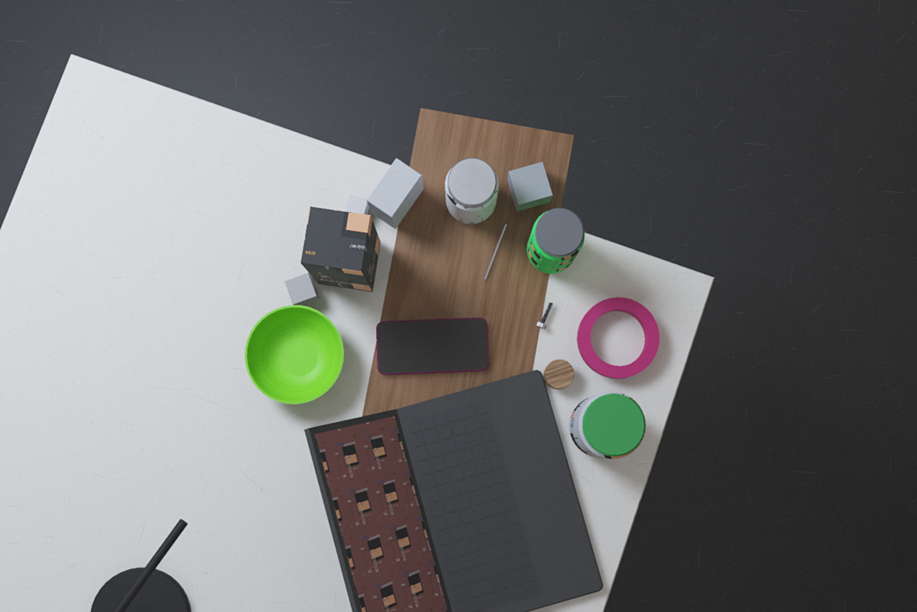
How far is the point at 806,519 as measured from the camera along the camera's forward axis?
7.607 feet

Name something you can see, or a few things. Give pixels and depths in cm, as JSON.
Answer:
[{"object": "block", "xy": [301, 289], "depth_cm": 159.3}, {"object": "laptop", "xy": [455, 504], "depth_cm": 158.2}]

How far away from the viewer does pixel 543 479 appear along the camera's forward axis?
1586 millimetres

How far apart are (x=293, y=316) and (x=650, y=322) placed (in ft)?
1.57

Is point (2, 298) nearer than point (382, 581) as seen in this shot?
No

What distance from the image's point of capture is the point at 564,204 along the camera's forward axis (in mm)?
2390

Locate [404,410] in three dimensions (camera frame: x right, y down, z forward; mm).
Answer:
(-72, 140, 1596)

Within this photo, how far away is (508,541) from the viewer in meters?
1.58

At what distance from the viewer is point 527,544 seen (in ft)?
5.17

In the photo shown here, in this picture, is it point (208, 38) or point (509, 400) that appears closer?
point (509, 400)

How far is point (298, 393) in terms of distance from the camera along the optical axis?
62.61 inches

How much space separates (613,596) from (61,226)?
4.150 feet

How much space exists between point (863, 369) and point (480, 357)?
1071 millimetres

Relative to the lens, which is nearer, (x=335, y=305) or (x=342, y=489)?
(x=342, y=489)

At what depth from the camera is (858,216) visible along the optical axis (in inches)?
93.98

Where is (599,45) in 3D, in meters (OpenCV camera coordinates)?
(0.288, -0.529, 2.427)

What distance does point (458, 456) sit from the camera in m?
1.59

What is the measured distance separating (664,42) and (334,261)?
4.065 feet
